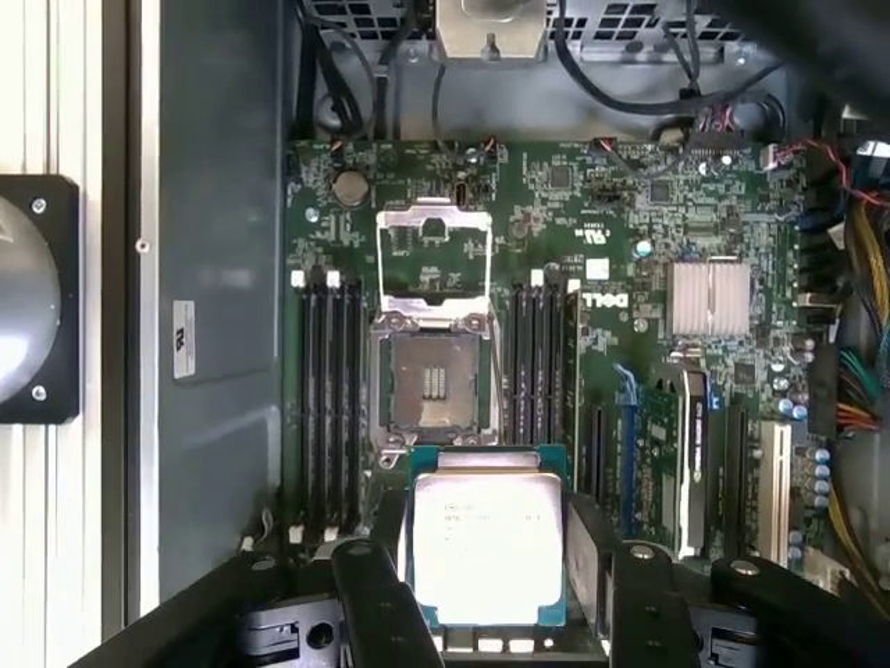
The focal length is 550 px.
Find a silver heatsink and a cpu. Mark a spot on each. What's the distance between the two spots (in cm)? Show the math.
Silver heatsink: at (709, 298), depth: about 31.2 cm
Cpu: at (487, 535), depth: about 14.9 cm
Gap across the image: about 15.9 cm
Depth gap = 31.2 - 14.9 = 16.3 cm
Distance = sqrt(gap across the image^2 + depth gap^2) = sqrt(15.9^2 + 16.3^2) = 22.8 cm
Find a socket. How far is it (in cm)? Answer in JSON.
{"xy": [434, 383], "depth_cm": 32.2}
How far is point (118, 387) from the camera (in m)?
0.177
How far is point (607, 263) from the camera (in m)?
0.320
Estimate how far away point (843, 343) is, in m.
0.303
